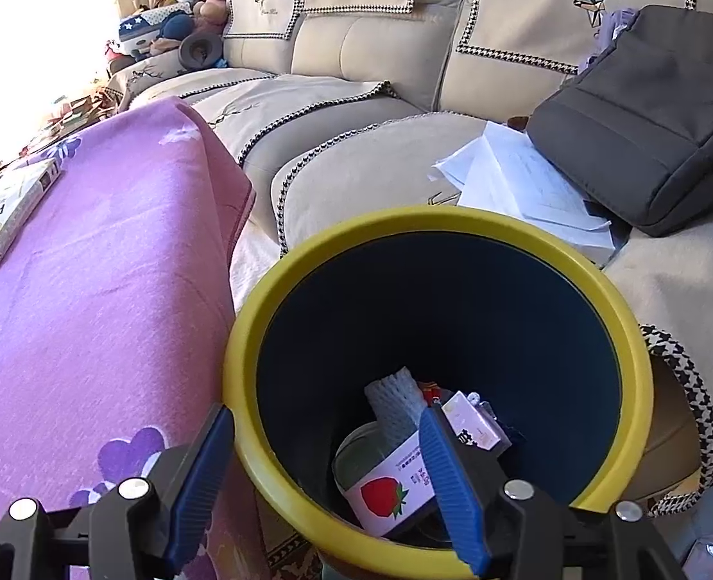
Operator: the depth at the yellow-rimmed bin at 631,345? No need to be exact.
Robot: Roughly 7 in.
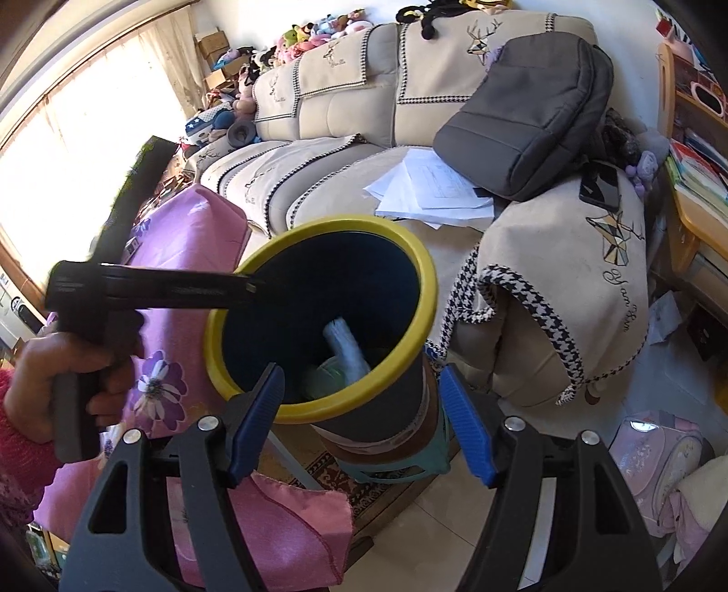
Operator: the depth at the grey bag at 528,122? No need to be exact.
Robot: Roughly 14 in.
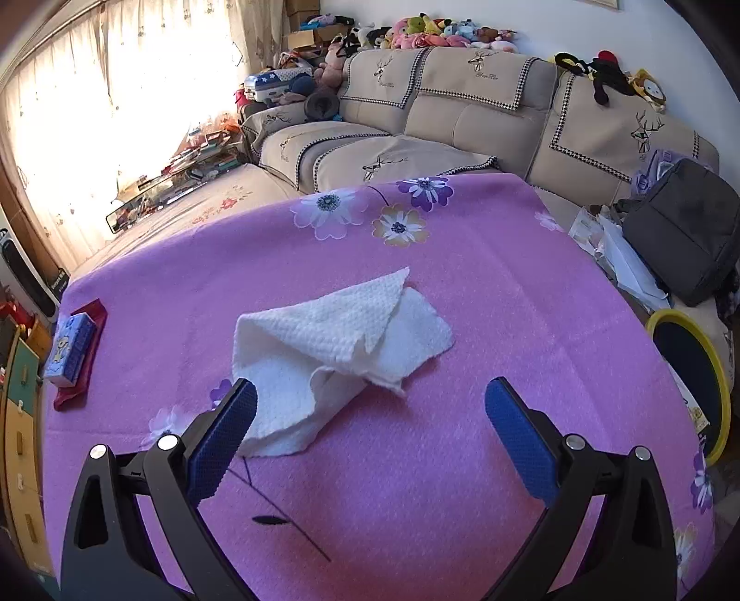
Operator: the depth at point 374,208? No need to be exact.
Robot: Roughly 10 in.
